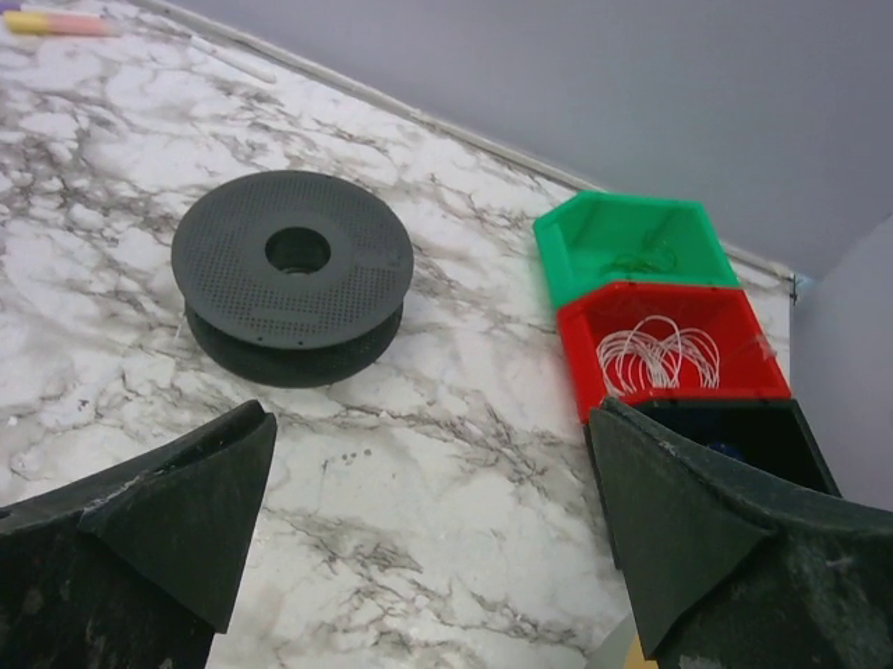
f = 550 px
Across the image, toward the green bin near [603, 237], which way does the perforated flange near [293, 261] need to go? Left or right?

Right.

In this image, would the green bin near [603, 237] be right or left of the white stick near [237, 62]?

Right.

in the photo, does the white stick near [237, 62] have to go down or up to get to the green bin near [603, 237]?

Down.

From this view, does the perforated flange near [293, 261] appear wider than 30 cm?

Nope.

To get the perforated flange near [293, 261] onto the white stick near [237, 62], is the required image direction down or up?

Up.

